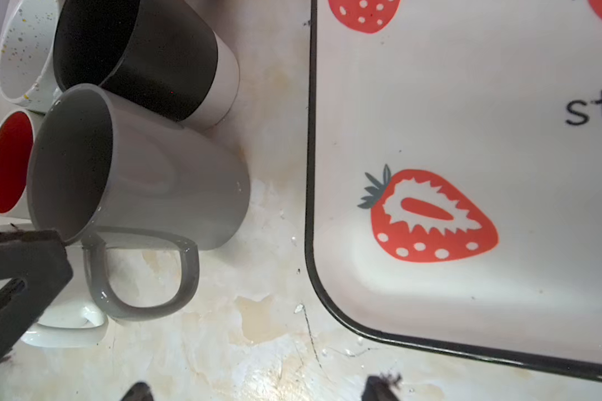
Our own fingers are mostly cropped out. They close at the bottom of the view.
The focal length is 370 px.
How far should you strafe to line up with the strawberry tray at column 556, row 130?
Answer:
right by 14.1 cm
Looking at the image, how far left or right of the fingertips is the mug at column 134, row 183?
Answer:
left by 5.6 cm
How much further along its pointing direction must the tool tip go to reach the level of the mug at column 134, row 183?
Answer:
10.2 cm
how far till the fingertips are even with the strawberry tray
Answer:
10.1 cm
